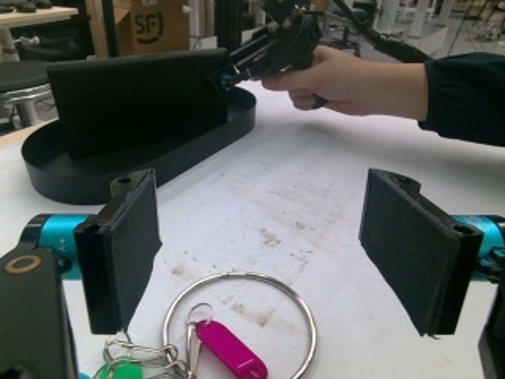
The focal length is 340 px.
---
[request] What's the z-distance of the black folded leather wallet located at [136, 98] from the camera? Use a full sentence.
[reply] By my estimate, the black folded leather wallet located at [136, 98] is 380 millimetres from the camera.
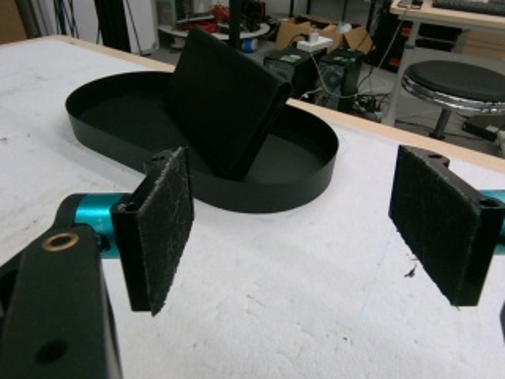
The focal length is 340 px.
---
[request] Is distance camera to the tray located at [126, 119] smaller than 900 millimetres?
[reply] yes
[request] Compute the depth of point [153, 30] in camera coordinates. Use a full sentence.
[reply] From the lens, point [153, 30] is about 2312 millimetres away.
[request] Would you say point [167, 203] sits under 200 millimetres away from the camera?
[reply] yes
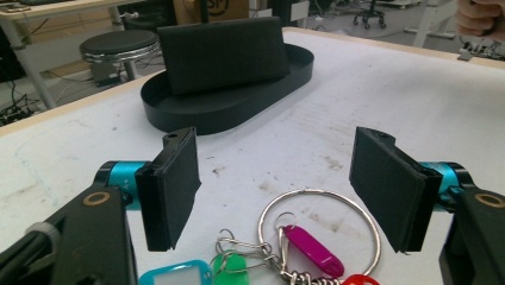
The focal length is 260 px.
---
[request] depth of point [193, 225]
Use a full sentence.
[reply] The camera is separated from point [193, 225] by 201 millimetres.
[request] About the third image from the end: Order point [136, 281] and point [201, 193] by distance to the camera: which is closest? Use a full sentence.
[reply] Looking at point [136, 281] and point [201, 193], the camera sits closer to point [136, 281].
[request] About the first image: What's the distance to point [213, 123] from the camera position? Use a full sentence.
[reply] The depth of point [213, 123] is 427 millimetres.
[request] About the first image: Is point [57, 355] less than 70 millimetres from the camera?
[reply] yes
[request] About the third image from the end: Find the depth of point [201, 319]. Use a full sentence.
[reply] The depth of point [201, 319] is 204 millimetres.
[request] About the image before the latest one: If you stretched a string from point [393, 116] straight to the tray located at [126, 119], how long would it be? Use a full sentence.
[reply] In the real scene, point [393, 116] and the tray located at [126, 119] are separated by 1619 millimetres, point to point.
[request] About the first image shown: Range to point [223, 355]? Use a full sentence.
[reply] The distance from the camera to point [223, 355] comes out to 177 millimetres.
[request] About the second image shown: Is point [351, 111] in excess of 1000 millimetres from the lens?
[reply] yes
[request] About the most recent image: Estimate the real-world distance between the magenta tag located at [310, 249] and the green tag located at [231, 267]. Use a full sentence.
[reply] From the magenta tag located at [310, 249] to the green tag located at [231, 267] it is 54 millimetres.
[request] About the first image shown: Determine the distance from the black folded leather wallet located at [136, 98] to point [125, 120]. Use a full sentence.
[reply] Taking depth into account, the black folded leather wallet located at [136, 98] and point [125, 120] are 29 millimetres apart.
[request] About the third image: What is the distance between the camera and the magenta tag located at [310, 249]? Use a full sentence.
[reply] The distance from the camera to the magenta tag located at [310, 249] comes out to 173 millimetres.
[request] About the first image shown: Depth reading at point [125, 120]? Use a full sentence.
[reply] By my estimate, point [125, 120] is 376 millimetres from the camera.
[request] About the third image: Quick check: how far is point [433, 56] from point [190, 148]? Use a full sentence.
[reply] Between point [433, 56] and point [190, 148], the distance is 632 millimetres.
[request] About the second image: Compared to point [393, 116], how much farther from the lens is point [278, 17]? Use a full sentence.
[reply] Point [278, 17] is farther from the camera than point [393, 116] by 1329 millimetres.
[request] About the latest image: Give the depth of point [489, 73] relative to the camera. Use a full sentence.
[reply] The distance from the camera to point [489, 73] comes out to 431 millimetres.
